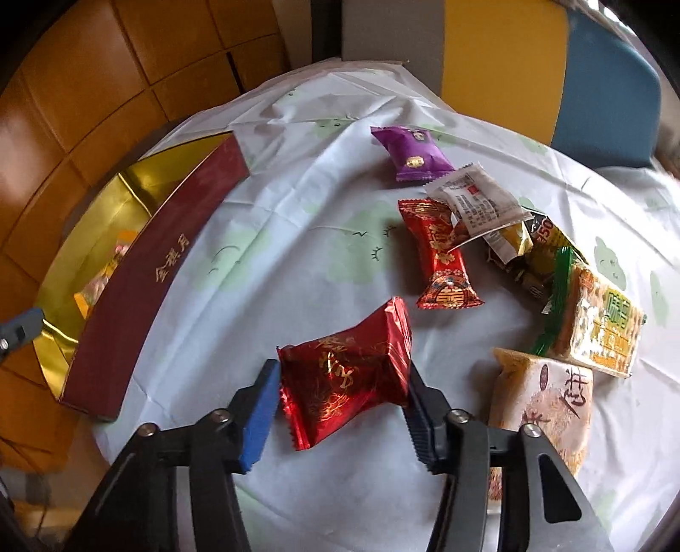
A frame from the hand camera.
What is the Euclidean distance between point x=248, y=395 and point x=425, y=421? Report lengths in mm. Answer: 64 mm
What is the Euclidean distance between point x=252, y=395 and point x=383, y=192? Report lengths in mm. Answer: 166 mm
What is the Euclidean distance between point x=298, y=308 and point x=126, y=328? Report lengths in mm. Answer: 126 mm
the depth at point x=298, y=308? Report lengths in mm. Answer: 149 mm
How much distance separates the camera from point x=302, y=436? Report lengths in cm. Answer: 10.6 cm
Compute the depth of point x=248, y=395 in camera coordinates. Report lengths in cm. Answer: 9.0 cm
